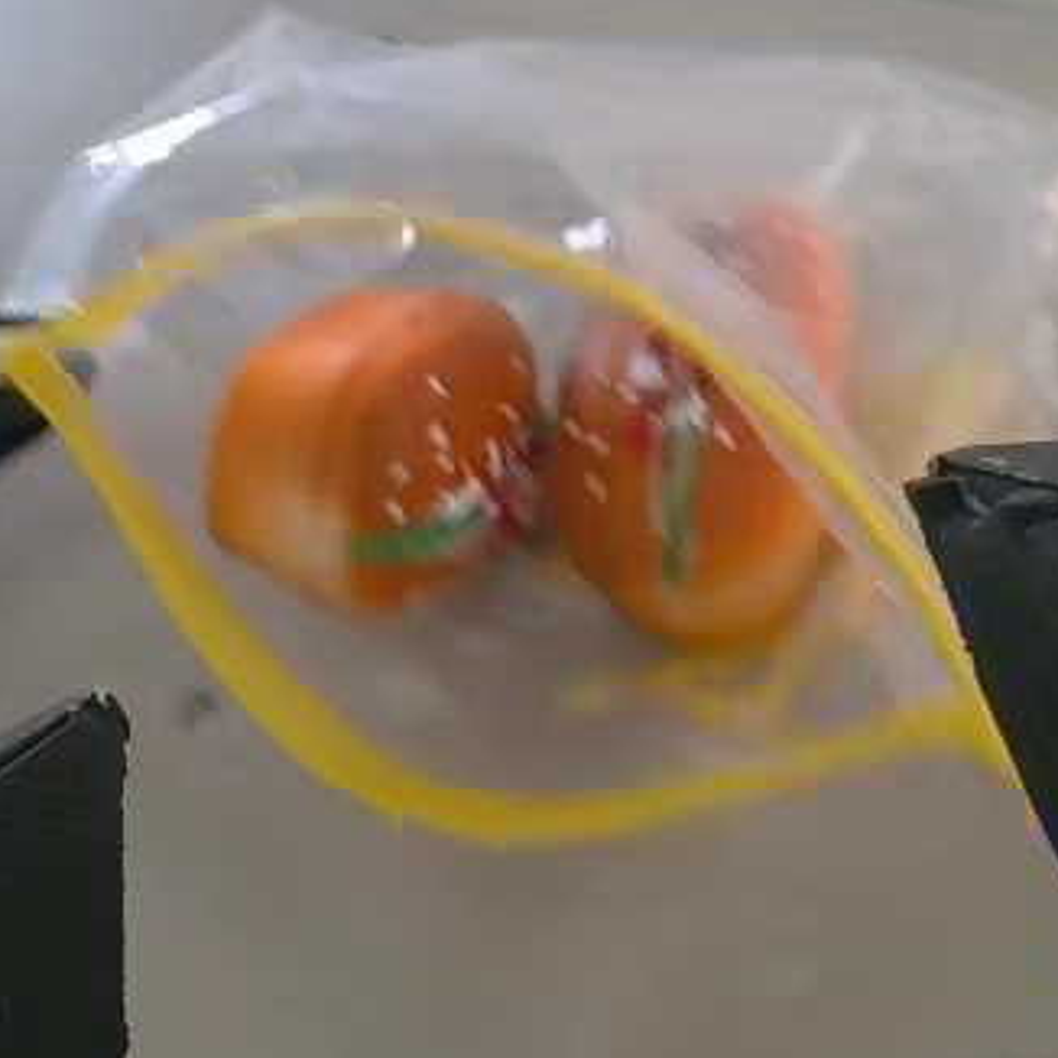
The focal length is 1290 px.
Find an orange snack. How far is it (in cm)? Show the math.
Pixel: (378, 423)
Endpoints: (212, 449), (530, 449)
Size in the image = 530 - 212 = 318 px
Physical size ≈ 5.5 cm
Depth = focal length * physical size / size in the image = 1290 * 5.5 / 318 = 22.3 cm
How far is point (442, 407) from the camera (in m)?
0.215
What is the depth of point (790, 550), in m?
0.211
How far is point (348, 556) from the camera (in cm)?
20.9
